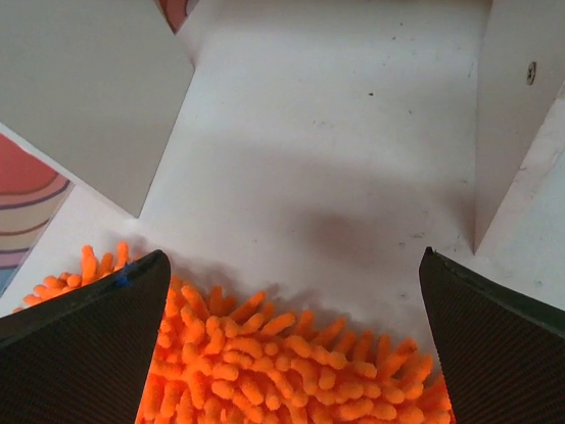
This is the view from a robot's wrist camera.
**Question:** Need depth of pixel <257, 294> from the camera. Answer in cm. Digits only.
**Answer:** 23.8

**Question:** So which is further, pixel <124, 332> or pixel <286, 329>?
**Answer:** pixel <286, 329>

**Question:** which one is more distant pixel <39, 115> or pixel <401, 187>
**Answer:** pixel <401, 187>

**Question:** Check the photo: how much farther is pixel <182, 73> than pixel <226, 190>? Answer in cm. Digits only.
**Answer:** 4.8

